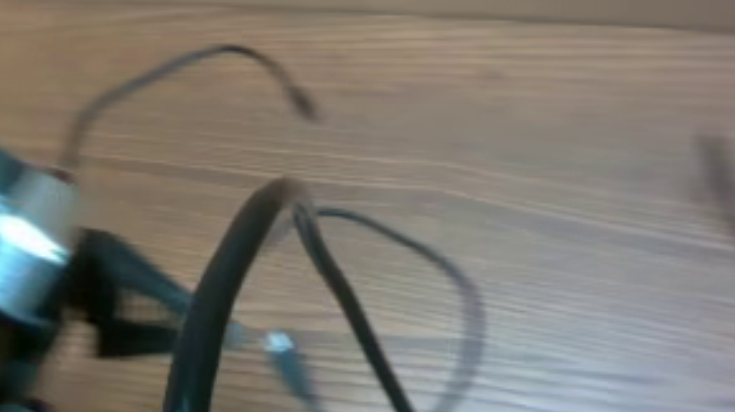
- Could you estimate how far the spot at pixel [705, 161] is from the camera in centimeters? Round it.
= 59
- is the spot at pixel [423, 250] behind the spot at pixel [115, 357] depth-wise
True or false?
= True
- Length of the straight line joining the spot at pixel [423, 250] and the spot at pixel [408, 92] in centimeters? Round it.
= 13
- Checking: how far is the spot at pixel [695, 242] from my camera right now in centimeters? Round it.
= 57
